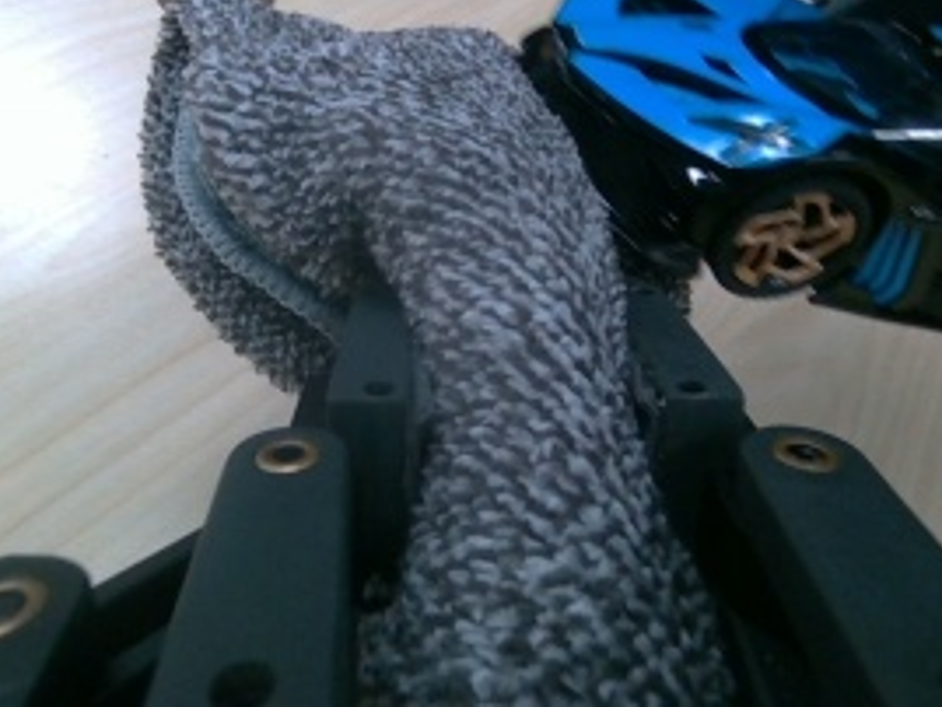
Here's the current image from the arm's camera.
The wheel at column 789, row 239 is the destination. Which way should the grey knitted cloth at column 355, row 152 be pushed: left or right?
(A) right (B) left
A
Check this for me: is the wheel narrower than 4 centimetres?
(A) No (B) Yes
B
